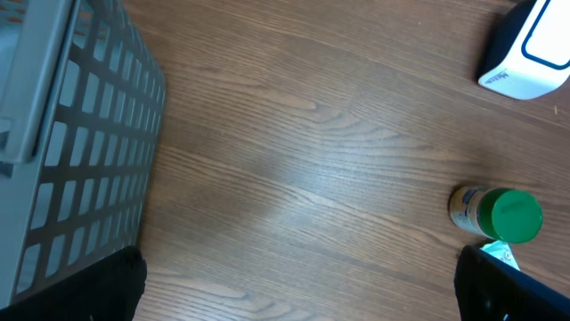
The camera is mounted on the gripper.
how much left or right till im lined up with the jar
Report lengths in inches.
right: 9.9

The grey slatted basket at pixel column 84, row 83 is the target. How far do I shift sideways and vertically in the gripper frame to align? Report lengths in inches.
left: 4.8, up: 1.5

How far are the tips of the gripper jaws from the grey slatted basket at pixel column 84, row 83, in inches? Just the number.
6.5

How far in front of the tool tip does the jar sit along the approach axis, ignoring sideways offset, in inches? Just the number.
8.3

